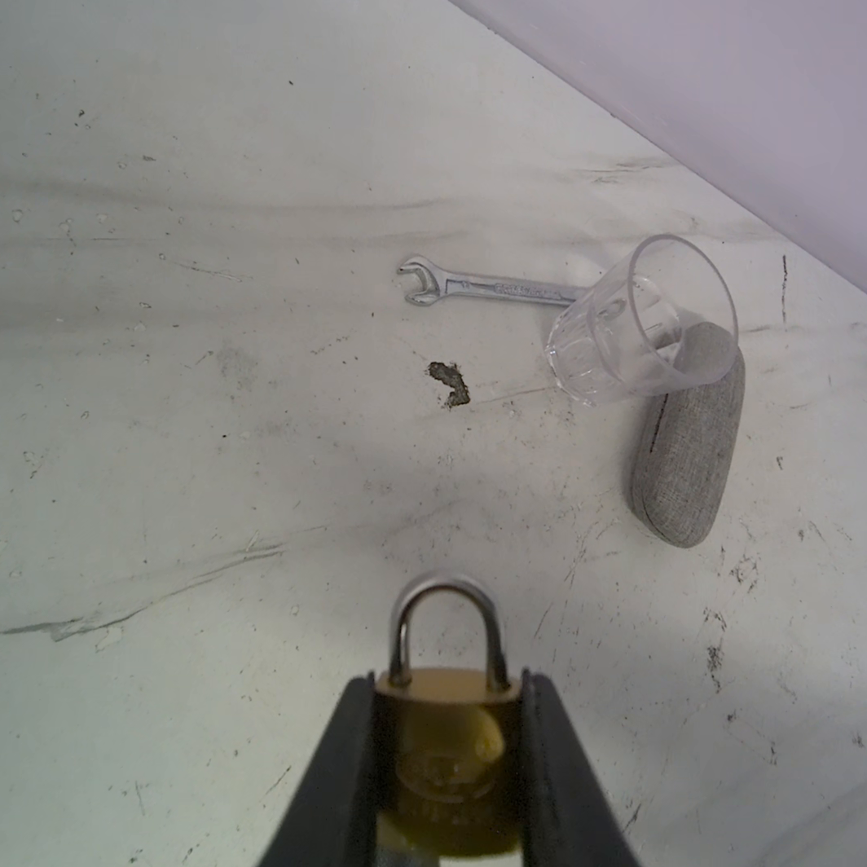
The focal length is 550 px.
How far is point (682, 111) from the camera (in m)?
0.471
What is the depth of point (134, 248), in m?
0.275
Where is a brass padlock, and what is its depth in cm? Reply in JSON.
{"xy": [446, 710], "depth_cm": 8.1}
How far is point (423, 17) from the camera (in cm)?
39.5
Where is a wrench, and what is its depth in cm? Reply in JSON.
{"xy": [441, 283], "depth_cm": 34.3}
